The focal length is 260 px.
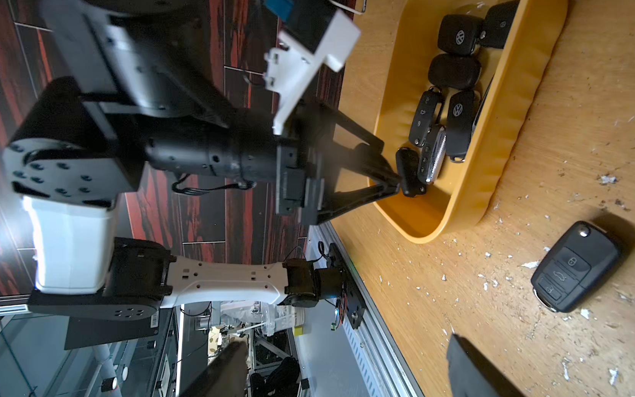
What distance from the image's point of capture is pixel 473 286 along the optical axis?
255mm

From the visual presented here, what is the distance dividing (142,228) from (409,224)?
73.6cm

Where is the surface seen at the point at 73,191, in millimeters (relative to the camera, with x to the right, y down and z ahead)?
(-186, -5, 215)

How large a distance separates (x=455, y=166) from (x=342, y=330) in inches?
17.27

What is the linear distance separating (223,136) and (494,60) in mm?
259

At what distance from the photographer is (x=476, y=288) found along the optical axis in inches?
9.94

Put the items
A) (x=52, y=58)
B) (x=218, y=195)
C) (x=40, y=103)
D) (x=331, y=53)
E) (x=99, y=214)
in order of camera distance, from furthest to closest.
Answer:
(x=218, y=195), (x=52, y=58), (x=99, y=214), (x=40, y=103), (x=331, y=53)

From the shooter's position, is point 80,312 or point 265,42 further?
point 265,42

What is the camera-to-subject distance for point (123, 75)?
169mm

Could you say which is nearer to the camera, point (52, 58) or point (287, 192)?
point (287, 192)

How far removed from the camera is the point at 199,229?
783 millimetres

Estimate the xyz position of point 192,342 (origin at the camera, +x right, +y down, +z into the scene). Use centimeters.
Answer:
(-44.3, 48.2, 94.5)

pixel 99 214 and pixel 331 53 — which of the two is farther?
pixel 99 214

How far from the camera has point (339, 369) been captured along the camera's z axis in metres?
0.588

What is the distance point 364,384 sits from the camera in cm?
47.0

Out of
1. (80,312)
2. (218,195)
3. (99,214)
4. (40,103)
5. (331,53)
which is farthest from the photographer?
(218,195)

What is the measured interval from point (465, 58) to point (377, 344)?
41.6 centimetres

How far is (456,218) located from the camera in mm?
215

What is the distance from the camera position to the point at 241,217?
801 mm

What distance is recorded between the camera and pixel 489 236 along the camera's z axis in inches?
9.45

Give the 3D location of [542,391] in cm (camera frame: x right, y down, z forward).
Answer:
(18.7, 14.9, 19.0)

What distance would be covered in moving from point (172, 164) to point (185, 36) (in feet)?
0.302

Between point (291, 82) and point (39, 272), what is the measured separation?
0.324m
